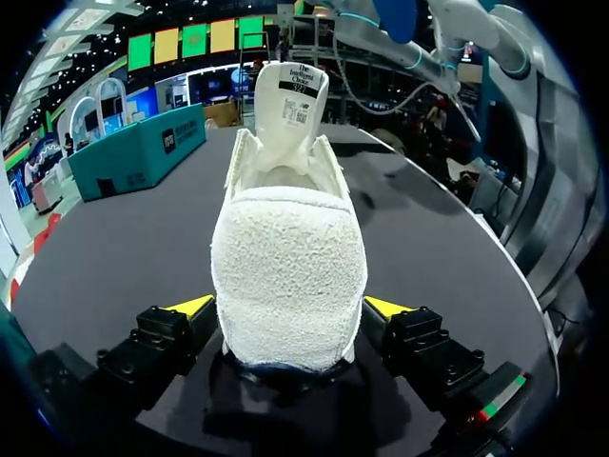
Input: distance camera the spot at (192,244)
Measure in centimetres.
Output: 21.4 cm, roughly.
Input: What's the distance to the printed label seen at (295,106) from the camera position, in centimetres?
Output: Roughly 14.7 cm from the viewpoint.
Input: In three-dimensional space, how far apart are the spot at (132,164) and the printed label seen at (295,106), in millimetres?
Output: It comes to 362 mm.
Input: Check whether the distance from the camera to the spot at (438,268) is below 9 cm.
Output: Nope
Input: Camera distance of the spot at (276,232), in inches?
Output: Approximately 2.7 in.
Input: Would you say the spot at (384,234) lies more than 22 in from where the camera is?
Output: Nope
